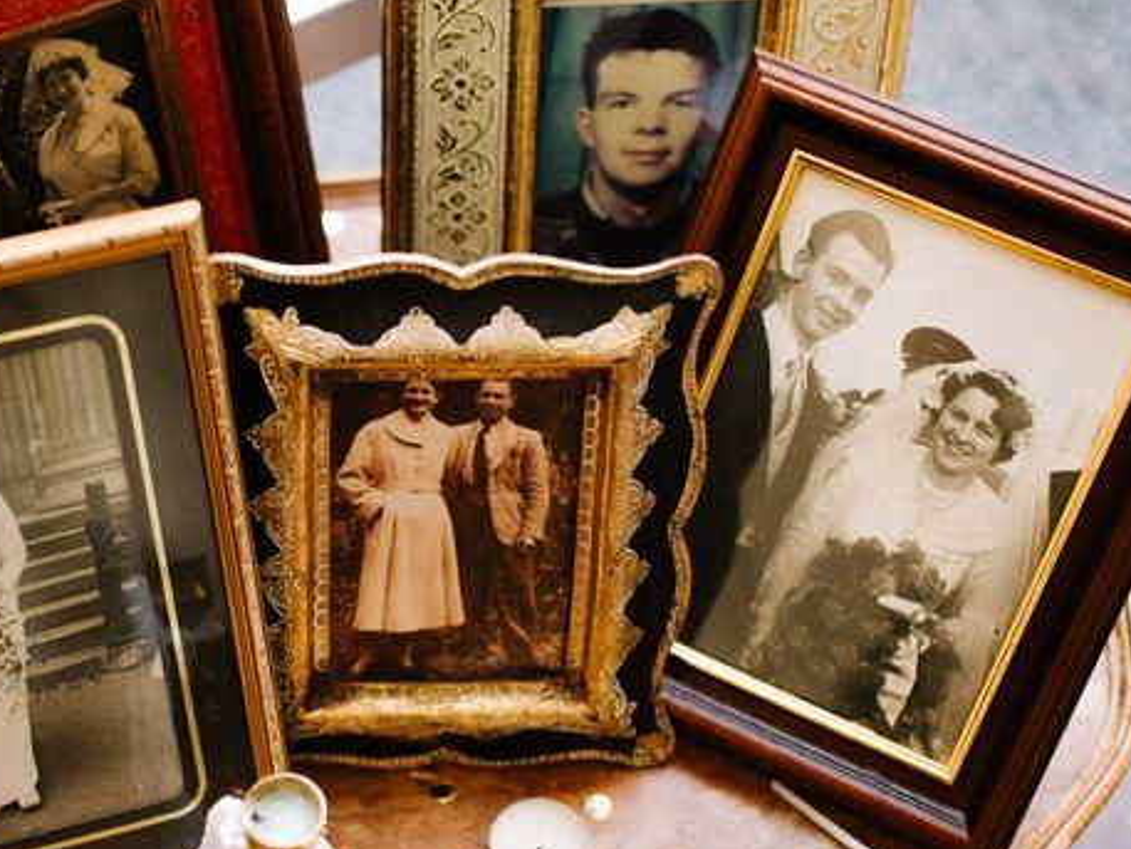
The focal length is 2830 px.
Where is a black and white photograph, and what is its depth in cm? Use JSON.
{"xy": [897, 454], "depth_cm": 107.6}
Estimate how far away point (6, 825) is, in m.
1.060
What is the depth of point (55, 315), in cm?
98.2
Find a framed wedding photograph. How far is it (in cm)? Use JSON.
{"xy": [929, 449], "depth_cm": 107.0}
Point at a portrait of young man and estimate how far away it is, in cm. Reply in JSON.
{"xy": [629, 122], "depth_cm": 113.5}
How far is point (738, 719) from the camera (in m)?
1.127
